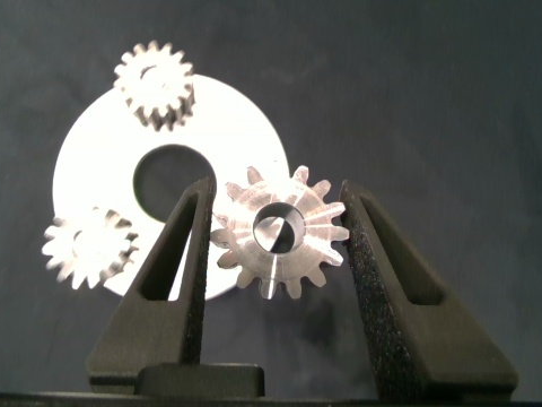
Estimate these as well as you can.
Q: How far should the jaws open to grab the small silver stubby-toothed gear at pixel (153, 83)? Roughly is fine. Tell me briefly.
A: Around 40 mm across.
